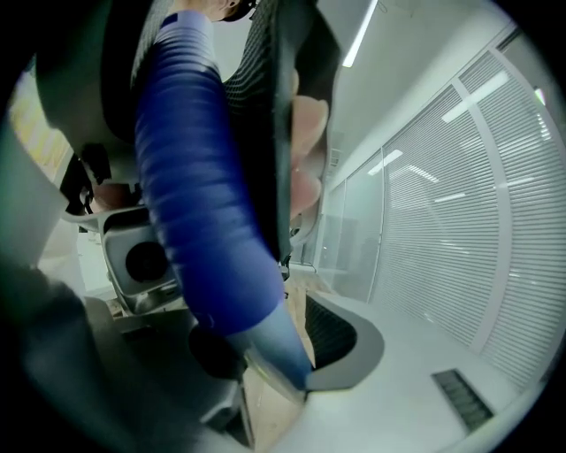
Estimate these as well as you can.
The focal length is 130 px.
* **camera-to-pixel (370, 172) distance:** 1.90m.
* **camera-to-pixel (354, 124) distance:** 2.39m.
* **camera-to-pixel (363, 160) distance:** 2.11m.
* **camera-to-pixel (396, 218) distance:** 1.29m.
